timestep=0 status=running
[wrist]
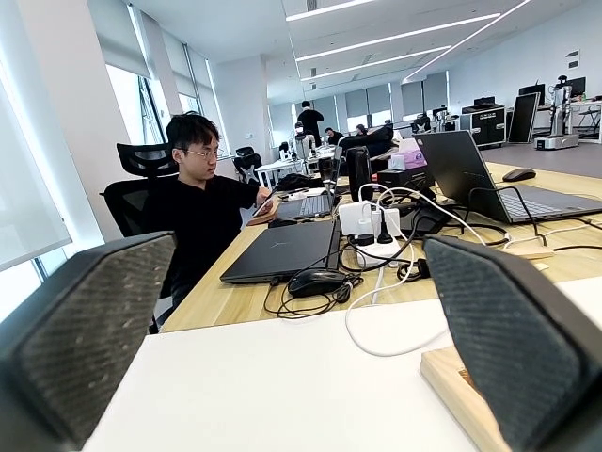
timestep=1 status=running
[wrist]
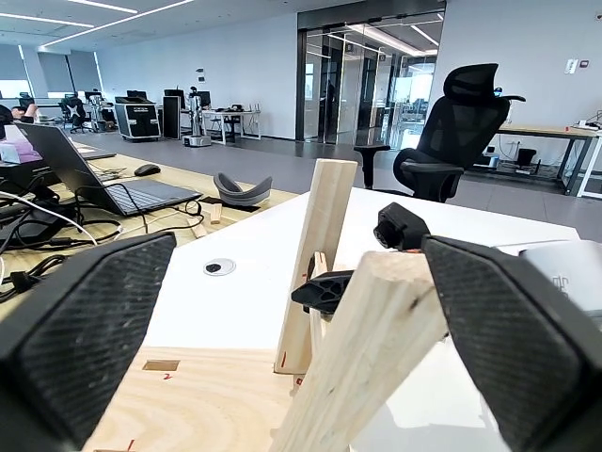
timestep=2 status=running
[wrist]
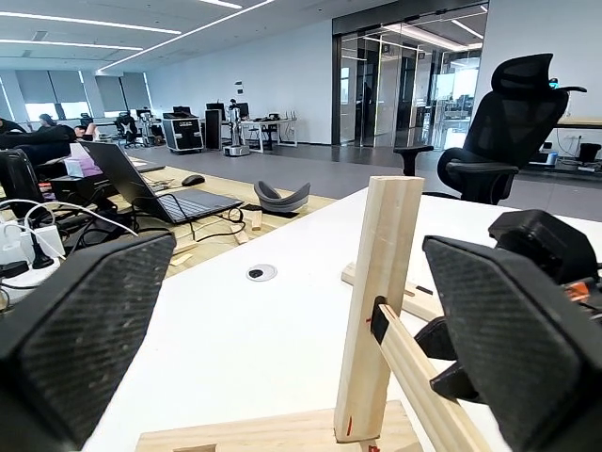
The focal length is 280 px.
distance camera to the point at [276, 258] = 56.5 cm
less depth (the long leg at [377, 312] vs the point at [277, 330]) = the long leg at [377, 312]
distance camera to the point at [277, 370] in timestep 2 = 32.1 cm
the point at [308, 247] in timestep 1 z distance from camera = 25.4 cm
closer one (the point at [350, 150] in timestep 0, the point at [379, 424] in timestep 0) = the point at [379, 424] in timestep 0
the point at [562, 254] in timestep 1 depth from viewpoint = 12.8 cm
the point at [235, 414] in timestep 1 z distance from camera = 24.9 cm
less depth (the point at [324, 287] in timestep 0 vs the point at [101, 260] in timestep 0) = the point at [101, 260] in timestep 0
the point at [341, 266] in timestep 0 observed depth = 61.9 cm
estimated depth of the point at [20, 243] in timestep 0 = 122.0 cm
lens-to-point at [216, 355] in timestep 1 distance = 30.6 cm
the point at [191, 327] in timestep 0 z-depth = 50.8 cm
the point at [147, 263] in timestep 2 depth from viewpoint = 8.0 cm
